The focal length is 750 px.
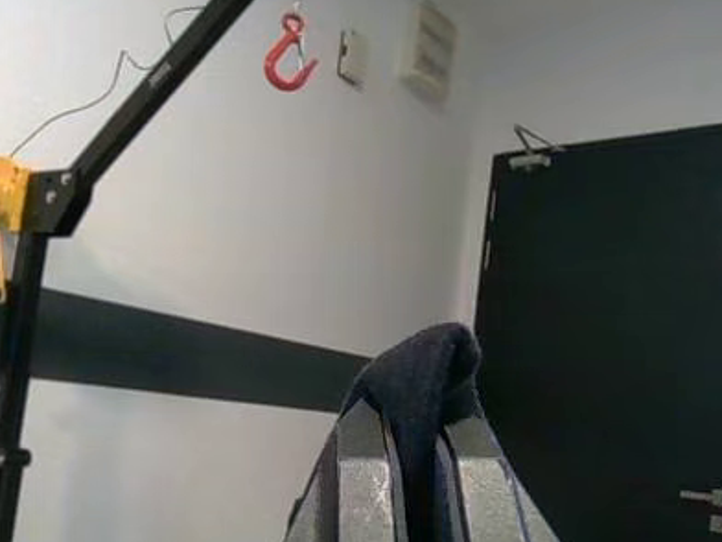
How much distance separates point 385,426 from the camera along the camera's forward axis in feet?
0.281

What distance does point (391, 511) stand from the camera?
2.93 inches

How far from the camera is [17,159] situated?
1366mm

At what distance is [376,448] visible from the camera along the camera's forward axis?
0.083 m

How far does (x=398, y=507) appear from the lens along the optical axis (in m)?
0.075

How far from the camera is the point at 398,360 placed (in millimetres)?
97
